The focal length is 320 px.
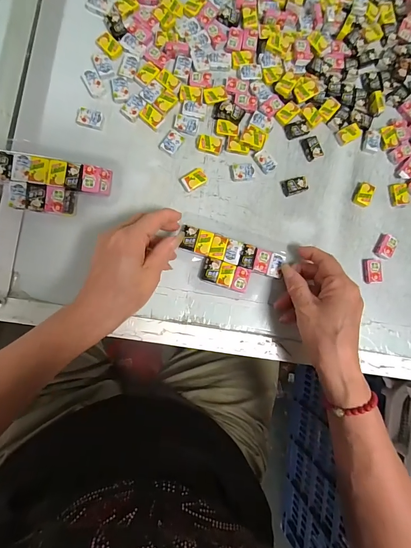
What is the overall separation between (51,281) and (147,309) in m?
0.10

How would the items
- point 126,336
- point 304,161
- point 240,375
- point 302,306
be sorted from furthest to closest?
1. point 240,375
2. point 304,161
3. point 126,336
4. point 302,306

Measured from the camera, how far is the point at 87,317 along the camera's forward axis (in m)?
0.26

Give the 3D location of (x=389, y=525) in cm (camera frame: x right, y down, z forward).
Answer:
(15.1, 20.7, 26.1)

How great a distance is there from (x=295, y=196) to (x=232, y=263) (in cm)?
11.1

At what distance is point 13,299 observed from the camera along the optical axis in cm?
33.0

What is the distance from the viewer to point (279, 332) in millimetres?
347

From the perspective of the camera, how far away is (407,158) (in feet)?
1.24

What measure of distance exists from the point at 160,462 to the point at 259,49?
0.47m

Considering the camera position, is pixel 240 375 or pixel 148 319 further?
pixel 240 375

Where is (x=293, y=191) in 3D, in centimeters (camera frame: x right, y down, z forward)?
(10.0, -9.4, 36.1)

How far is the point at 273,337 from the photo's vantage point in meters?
0.35

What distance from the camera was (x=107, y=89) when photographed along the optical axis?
34.9 cm

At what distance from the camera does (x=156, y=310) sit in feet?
1.13

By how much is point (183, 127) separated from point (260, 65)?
0.12 m

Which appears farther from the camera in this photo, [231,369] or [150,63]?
[231,369]

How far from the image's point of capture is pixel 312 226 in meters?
0.37

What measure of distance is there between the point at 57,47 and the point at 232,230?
28.0 centimetres

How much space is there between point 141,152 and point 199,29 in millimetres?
158

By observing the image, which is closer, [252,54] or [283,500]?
[252,54]

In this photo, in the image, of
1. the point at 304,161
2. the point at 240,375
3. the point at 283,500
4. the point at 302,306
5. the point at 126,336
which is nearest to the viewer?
the point at 302,306

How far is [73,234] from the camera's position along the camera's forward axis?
1.111 ft

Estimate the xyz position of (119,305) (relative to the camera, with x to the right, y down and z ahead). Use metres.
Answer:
(-0.072, 0.026, 0.266)
